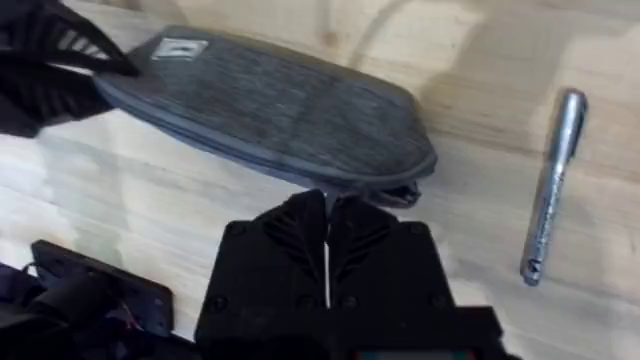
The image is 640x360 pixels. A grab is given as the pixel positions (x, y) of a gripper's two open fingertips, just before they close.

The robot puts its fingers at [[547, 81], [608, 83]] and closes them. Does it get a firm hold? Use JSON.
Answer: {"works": false, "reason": "slips"}

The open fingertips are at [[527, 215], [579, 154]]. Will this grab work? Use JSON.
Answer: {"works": false, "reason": "slips"}

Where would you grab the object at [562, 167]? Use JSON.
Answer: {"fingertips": [[524, 192], [577, 198]]}

